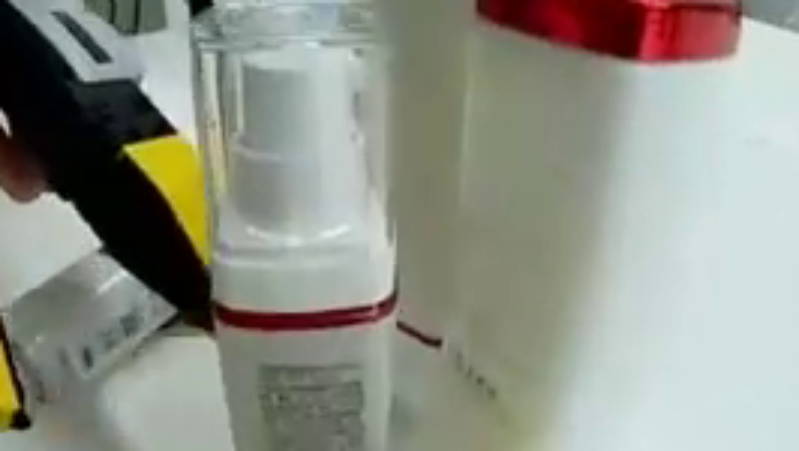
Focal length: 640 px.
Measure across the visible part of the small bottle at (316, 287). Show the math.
Physical size: about 2.4 cm
Edges: (216, 293), (396, 284)
Apparent size = sqrt((396 - 216)^2 + (293 - 284)^2) = 180 px
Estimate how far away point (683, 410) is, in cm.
17.1
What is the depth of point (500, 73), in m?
0.094
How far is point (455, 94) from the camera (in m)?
0.128
